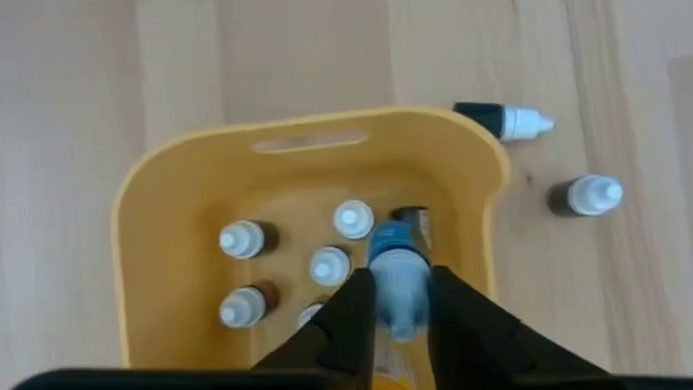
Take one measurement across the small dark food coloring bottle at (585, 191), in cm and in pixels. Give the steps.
Actual span ≈ 1.8 cm
Opposite edges: (585, 176), (585, 216)
Span in pixels = 216 − 176 = 40 px
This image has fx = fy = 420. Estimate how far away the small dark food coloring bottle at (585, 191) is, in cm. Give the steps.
Distance = focal length × actual span / span in pixels = 420 × 1.8 / 40 = 18.9 cm
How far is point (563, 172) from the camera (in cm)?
22.0
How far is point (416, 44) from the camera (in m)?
0.228
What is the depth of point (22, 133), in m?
0.244
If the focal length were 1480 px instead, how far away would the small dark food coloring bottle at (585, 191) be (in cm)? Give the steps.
Distance = focal length × actual span / span in pixels = 1480 × 1.8 / 40 = 66.6 cm
